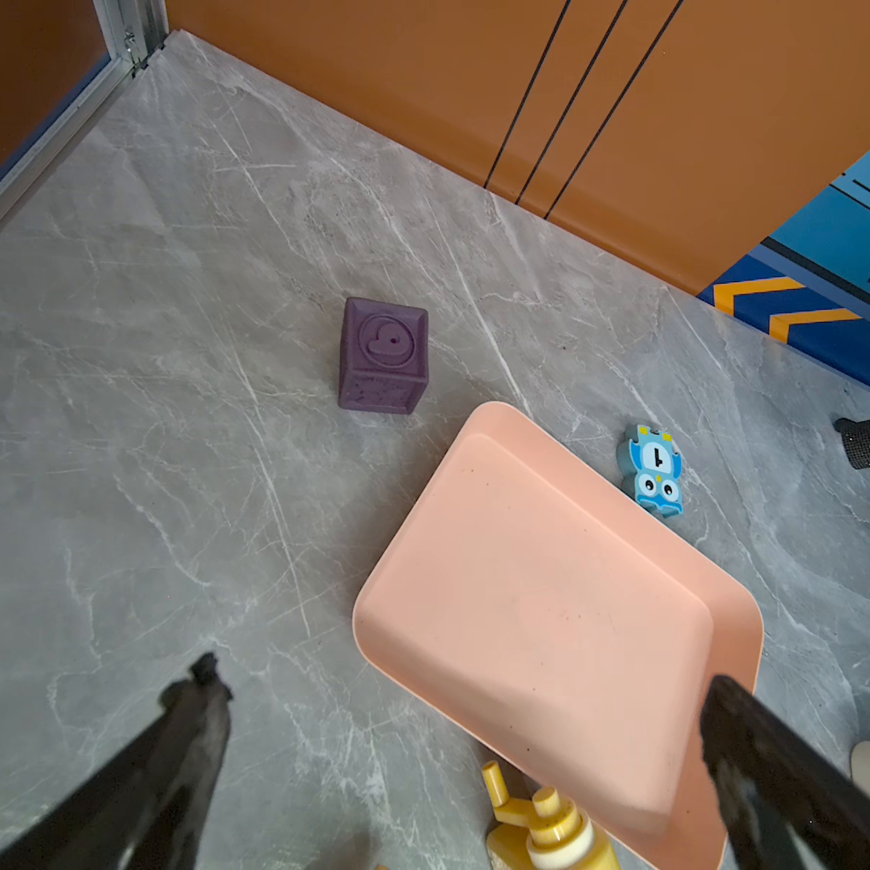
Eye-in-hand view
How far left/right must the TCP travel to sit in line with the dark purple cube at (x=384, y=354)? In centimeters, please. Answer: Something like 5.7 cm left.
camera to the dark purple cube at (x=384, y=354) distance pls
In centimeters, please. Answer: Somewhere near 32.1 cm.
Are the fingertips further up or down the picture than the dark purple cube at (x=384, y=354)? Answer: The fingertips are further down in the picture.
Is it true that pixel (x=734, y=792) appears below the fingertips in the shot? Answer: Yes.
